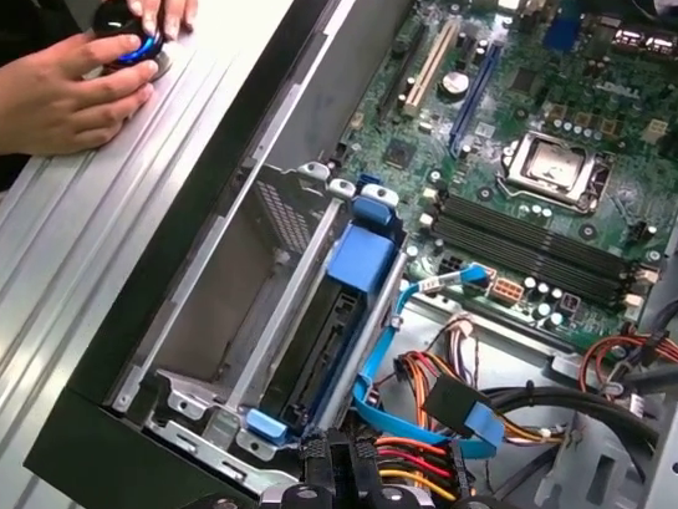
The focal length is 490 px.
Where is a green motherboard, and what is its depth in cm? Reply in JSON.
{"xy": [566, 158], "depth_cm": 35.9}
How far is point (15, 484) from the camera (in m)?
0.376
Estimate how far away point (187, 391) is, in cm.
23.0
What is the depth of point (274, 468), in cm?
20.0
